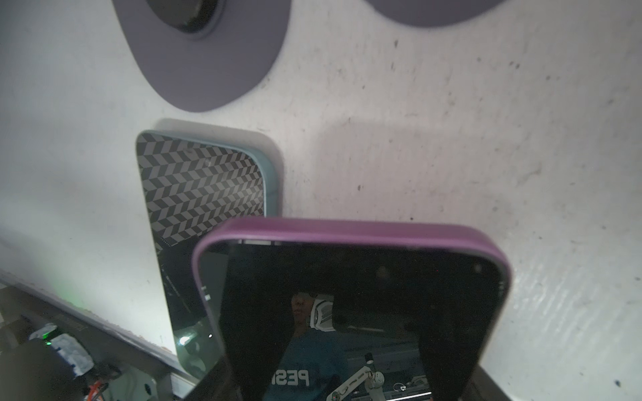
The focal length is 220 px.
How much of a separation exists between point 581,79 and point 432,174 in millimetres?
44

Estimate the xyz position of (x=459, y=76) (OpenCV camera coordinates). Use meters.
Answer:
(0.038, -0.038, 0.070)

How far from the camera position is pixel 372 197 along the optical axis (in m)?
0.088

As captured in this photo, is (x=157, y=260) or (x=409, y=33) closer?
(x=409, y=33)

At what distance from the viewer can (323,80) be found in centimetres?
8.1

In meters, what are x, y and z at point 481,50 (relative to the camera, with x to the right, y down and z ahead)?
(0.043, -0.044, 0.066)

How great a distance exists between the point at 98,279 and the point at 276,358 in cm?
17.3

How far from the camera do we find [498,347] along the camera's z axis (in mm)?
90

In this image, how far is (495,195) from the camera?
76 millimetres

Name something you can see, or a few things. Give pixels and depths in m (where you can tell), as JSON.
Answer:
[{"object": "table", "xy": [452, 139], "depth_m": 0.075}, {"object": "teal phone", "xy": [198, 181], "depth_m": 0.104}, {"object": "purple phone", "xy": [382, 274]}]

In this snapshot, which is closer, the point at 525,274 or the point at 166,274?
the point at 525,274

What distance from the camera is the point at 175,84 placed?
0.099m

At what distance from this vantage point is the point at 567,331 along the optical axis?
0.266ft

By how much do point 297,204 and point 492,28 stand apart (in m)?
0.084

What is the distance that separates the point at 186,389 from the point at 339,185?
0.633 feet

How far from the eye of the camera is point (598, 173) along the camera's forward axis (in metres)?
0.066

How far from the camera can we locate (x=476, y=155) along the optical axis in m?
0.074

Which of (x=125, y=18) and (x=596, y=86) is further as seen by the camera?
(x=125, y=18)
